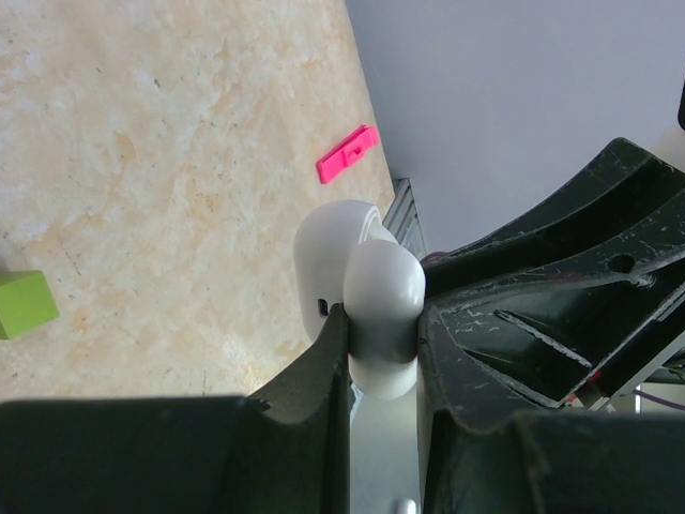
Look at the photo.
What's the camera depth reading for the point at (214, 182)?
In this image, the depth of the point at (214, 182) is roughly 388 millimetres.
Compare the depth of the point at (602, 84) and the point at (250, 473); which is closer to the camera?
Of the point at (602, 84) and the point at (250, 473), the lower depth value goes to the point at (250, 473).
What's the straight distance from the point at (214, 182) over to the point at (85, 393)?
The segment joining the point at (214, 182) and the point at (85, 393) has a length of 180 millimetres.
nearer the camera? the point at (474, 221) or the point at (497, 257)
Between the point at (474, 221) and the point at (497, 257), the one closer to the camera is the point at (497, 257).
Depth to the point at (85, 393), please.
From the viewpoint of this photo, the point at (85, 393) is 285 millimetres away.
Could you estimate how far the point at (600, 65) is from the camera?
The distance between the lens and the point at (600, 65) is 592 millimetres.
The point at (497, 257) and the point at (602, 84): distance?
The estimated distance from the point at (602, 84) to the point at (497, 257) is 577 millimetres.
